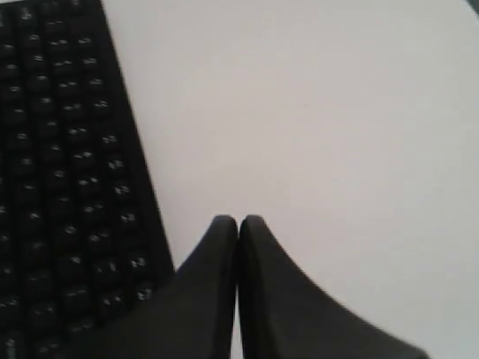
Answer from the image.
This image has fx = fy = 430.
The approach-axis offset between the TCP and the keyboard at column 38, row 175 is 16.3 cm.
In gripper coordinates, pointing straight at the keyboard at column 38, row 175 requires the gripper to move down.
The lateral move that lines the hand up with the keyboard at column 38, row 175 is 12.7 cm left.
